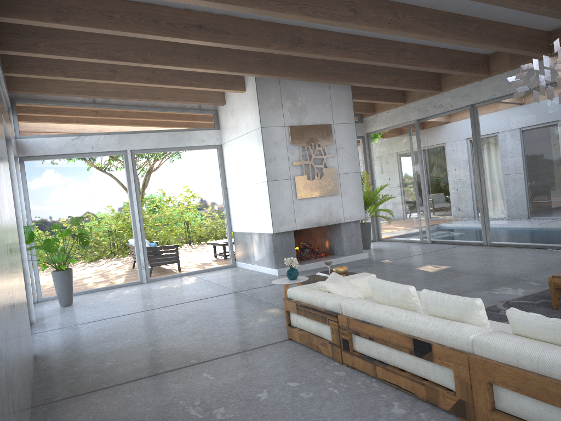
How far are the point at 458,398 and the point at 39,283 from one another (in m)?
8.20

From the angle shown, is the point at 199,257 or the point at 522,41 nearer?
the point at 522,41

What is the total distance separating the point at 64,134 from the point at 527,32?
322 inches

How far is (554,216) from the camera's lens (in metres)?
8.14

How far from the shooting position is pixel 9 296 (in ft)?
10.4

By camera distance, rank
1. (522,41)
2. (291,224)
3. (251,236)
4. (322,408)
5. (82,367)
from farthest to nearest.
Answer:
(251,236)
(291,224)
(522,41)
(82,367)
(322,408)

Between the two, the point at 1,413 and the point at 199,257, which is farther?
the point at 199,257

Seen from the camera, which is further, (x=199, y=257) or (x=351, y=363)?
(x=199, y=257)

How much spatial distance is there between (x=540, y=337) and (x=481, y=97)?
7398 millimetres

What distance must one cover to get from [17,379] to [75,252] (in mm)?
6659

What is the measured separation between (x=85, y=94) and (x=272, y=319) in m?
5.79

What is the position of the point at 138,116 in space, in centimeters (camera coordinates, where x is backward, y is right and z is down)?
(-984, -287, -190)

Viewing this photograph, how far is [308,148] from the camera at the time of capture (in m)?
9.06

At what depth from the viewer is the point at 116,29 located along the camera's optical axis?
19.3ft

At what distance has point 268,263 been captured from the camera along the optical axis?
9154mm

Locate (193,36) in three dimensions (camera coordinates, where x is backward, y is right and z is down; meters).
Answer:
(-6.31, -1.14, -2.26)

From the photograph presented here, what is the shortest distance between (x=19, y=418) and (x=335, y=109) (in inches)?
304

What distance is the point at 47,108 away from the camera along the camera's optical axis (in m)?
9.10

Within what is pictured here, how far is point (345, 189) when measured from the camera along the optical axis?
31.0ft

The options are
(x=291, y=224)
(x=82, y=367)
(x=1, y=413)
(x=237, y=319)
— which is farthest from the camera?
(x=291, y=224)

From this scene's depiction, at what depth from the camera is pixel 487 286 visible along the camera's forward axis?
6104 millimetres

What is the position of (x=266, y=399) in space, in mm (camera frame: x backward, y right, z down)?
(-3475, -100, 1350)

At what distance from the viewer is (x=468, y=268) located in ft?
24.3
